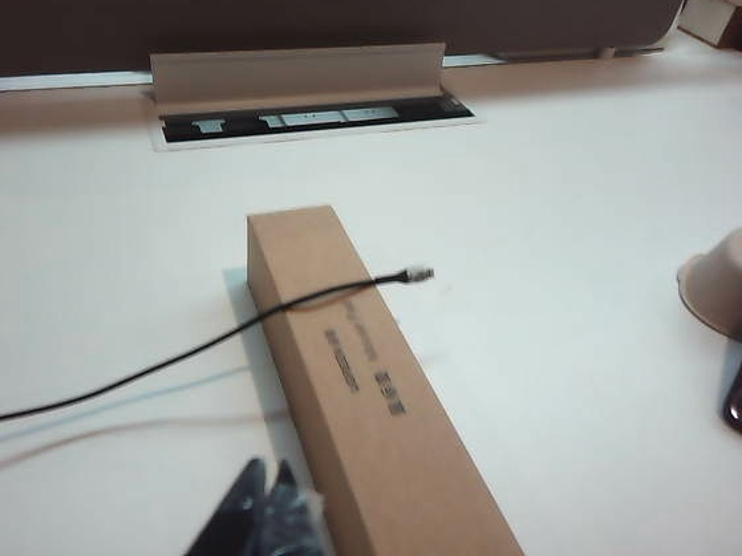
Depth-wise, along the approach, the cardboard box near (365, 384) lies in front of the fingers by 18.7 centimeters.
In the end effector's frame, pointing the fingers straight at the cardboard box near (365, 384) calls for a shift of 2.8 centimeters to the right and 15.1 centimeters down.
